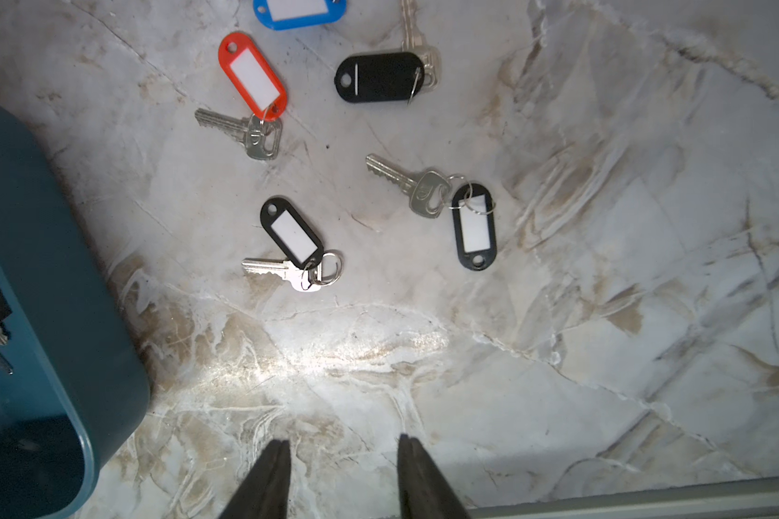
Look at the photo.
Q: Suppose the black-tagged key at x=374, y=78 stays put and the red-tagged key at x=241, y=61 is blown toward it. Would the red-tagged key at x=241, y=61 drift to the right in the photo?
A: Yes.
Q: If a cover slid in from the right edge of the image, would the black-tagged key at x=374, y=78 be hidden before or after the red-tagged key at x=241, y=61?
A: Before.
